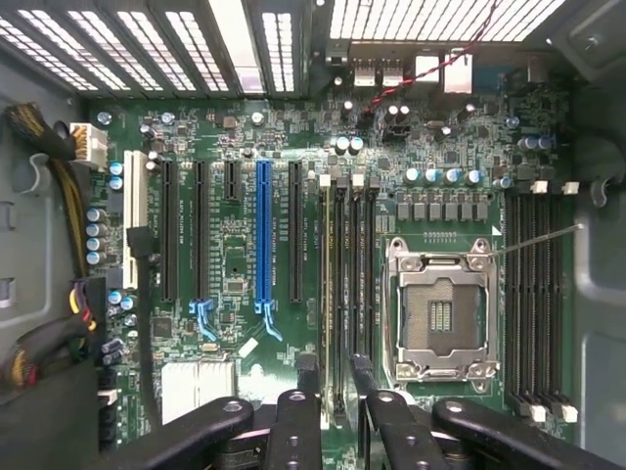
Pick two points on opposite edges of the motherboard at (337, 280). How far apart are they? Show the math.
Real size ≈ 30.7 cm
Edge pixels: (108, 288), (571, 272)
Size in pixels = sqrt((571 - 108)^2 + (288 - 272)^2) = 463 px
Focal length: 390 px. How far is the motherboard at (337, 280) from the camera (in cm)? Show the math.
Depth = focal length * real size / size in pixels = 390 * 30.7 / 463 = 25.9 cm
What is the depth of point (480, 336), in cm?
25.4
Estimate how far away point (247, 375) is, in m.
0.252
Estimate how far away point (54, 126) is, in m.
0.228
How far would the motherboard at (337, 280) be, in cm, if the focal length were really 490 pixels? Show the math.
Depth = focal length * real size / size in pixels = 490 * 30.7 / 463 = 32.5 cm
